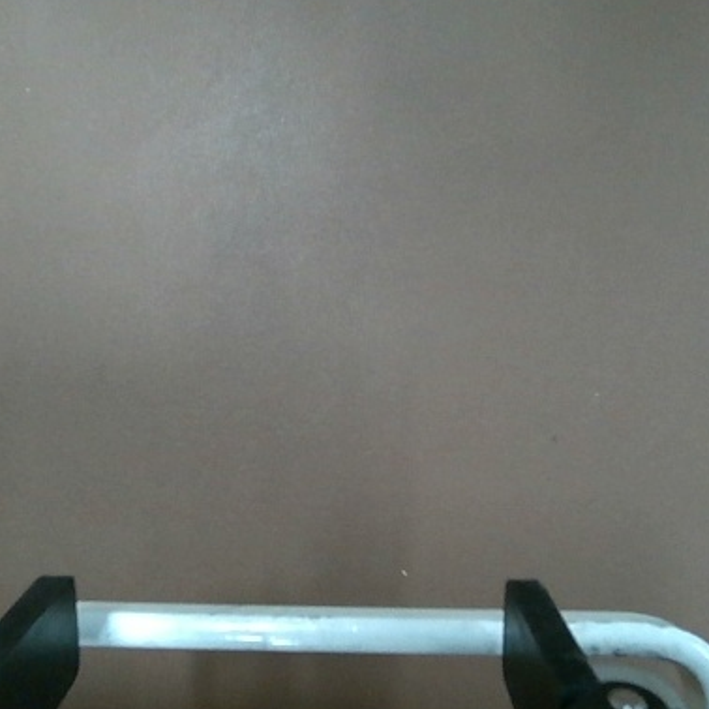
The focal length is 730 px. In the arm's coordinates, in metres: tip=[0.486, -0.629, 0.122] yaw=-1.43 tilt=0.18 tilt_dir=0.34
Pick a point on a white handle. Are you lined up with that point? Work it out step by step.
White handle: at (368, 629)
Going straight down, the gripper lands at: (290, 618)
Gap right in the image ≈ 0.018 m
Gap up in the image ≈ -0.003 m
Image right, in the arm's axes = (cos(yaw), sin(yaw)) = (cos(-1.43), sin(-1.43)) = (0.140, -0.990)
Image up, in the arm's axes = (-sin(yaw), cos(yaw)) = (0.990, 0.140)
Move = gap right * image right + gap up * image up = 0.018 * (0.140, -0.990) + (-0.003) * (0.990, 0.140) = (0.000, -0.018) m
Goal = tip + move = (0.486, -0.629) + (0.000, -0.018) = (0.486, -0.647) m
Distance to move = sqrt(0.000^2 + (-0.018)^2) = 0.018 m
Lined up (within 0.02 m)? 0.018 < 0.02, so yes
